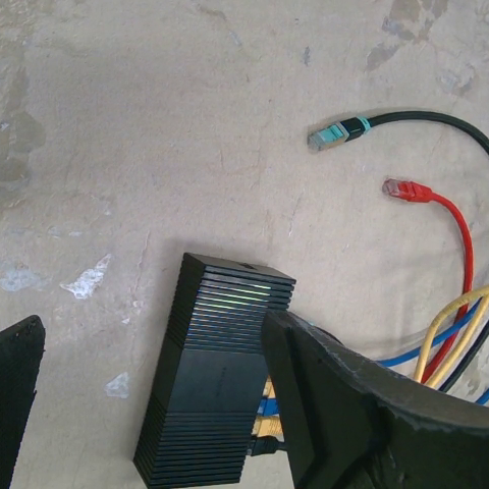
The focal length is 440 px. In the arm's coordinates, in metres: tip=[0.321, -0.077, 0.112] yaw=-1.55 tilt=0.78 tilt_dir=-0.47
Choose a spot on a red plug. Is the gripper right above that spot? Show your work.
Red plug: at (401, 188)
Going straight down, the gripper lands at: (90, 262)
Gap right in the image ≈ 0.233 m
Gap up in the image ≈ 0.038 m
Image right, in the arm's axes = (cos(yaw), sin(yaw)) = (cos(-1.55), sin(-1.55)) = (0.021, -1.000)
Image up, in the arm's axes = (-sin(yaw), cos(yaw)) = (1.000, 0.021)
Move = gap right · image right + gap up · image up = 0.233 · (0.021, -1.000) + 0.038 · (1.000, 0.021) = (0.043, -0.232) m
Goal = tip + move = (0.321, -0.077) + (0.043, -0.232) = (0.364, -0.309) m
Length of the move = √(0.043² + (-0.232)²) = 0.236 m
Lined up (within 0.02 m)? 0.236 ≥ 0.02, so no
